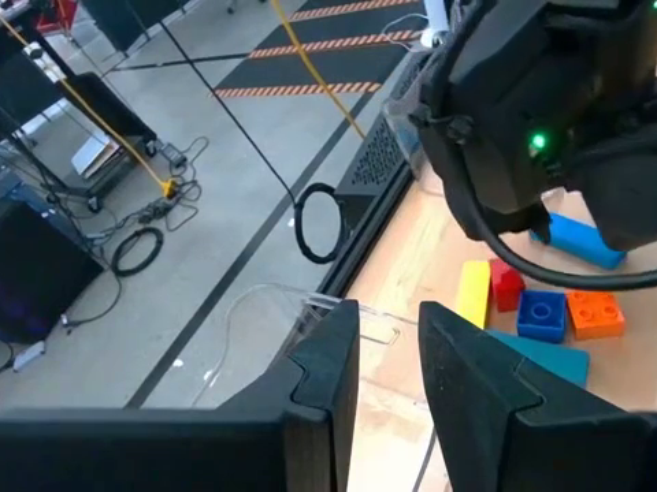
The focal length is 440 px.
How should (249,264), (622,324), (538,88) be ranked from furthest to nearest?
(249,264) → (622,324) → (538,88)

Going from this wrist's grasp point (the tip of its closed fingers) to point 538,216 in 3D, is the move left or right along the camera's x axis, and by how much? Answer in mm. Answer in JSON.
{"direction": "right", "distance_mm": 127}

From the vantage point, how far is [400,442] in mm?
318

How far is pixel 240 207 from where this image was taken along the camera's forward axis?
2148 millimetres

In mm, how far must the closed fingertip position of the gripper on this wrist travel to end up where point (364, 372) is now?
272

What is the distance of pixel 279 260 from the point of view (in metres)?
1.78

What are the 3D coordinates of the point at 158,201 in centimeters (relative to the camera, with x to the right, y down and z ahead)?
(-93.0, -24.3, 246.9)

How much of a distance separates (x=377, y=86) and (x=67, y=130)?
2516 mm

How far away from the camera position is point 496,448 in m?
0.06

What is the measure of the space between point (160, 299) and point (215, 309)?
1.068 ft

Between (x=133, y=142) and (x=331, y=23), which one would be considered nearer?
(x=133, y=142)

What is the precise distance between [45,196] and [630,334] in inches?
121.46

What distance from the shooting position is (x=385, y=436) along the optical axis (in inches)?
12.79

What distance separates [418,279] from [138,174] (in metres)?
2.77

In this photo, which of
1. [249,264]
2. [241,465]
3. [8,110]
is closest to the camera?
[241,465]

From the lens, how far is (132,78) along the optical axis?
4.23m

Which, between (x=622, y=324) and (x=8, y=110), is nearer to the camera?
(x=622, y=324)

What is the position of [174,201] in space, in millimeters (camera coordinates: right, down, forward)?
(-824, -238, 2420)

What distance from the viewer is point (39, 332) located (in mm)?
2065

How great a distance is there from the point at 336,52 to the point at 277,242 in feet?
5.19

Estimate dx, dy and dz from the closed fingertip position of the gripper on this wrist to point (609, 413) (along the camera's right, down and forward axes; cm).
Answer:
(2.1, 0.2, -5.4)

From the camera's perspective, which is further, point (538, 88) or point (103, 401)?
point (103, 401)

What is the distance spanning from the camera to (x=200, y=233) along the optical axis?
2.13m

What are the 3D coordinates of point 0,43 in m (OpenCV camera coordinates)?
(-1.577, -0.979, 2.196)

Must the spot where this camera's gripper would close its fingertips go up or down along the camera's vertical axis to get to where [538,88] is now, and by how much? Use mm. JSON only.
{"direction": "up", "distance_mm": 85}

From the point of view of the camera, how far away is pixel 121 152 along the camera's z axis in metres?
2.82

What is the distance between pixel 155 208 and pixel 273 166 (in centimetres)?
69.9
